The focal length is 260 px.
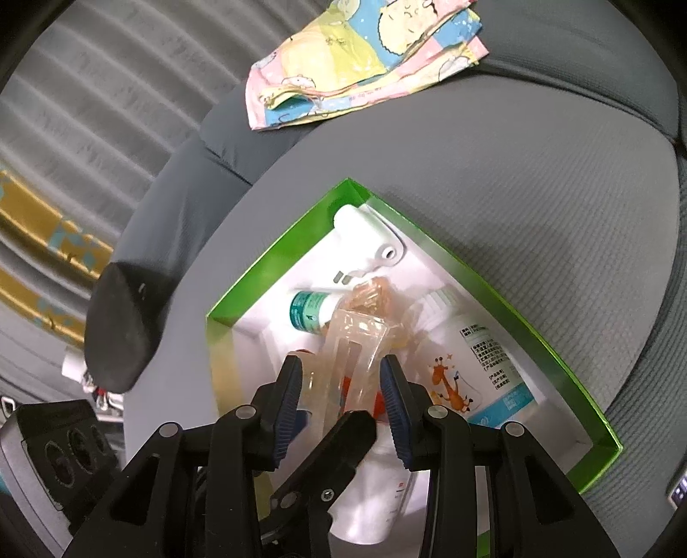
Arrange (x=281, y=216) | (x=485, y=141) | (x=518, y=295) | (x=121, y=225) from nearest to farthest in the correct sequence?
1. (x=518, y=295)
2. (x=485, y=141)
3. (x=281, y=216)
4. (x=121, y=225)

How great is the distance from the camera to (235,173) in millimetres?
556

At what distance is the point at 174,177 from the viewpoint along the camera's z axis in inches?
20.53

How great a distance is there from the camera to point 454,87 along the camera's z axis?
1.124 ft

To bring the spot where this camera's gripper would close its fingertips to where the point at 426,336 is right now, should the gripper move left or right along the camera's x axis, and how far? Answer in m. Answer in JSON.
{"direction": "right", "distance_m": 0.046}

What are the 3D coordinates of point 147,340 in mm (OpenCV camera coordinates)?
(-441, 103, 477)

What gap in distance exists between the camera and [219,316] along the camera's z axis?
0.837 ft

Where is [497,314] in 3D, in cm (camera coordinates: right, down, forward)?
(8.4, 1.1, 12.6)

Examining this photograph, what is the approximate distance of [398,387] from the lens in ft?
0.31

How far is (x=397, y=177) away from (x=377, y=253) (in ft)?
0.50

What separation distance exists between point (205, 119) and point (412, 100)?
0.51m

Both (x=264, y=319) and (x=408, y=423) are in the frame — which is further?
(x=264, y=319)

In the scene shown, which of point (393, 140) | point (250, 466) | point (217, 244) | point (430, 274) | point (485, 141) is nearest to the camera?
point (250, 466)

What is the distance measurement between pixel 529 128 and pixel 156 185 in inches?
31.53

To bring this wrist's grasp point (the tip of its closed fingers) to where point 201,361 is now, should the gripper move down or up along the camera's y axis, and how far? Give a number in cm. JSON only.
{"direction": "down", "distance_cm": 6.8}

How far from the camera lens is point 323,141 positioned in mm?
465

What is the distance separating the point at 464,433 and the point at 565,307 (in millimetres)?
157

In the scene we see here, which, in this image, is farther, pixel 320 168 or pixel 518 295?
pixel 320 168

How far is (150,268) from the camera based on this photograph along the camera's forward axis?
571mm

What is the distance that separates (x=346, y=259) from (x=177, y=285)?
60.3 centimetres

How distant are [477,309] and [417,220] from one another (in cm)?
14.5

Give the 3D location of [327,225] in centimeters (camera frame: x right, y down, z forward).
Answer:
(-1.3, -6.4, 24.4)

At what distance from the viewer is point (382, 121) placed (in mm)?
393

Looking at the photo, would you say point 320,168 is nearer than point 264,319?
No

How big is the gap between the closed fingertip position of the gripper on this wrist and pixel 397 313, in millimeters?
97

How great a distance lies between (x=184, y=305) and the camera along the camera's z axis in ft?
1.62

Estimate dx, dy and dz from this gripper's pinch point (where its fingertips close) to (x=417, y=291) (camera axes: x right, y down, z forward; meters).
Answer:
(0.061, -0.039, 0.085)
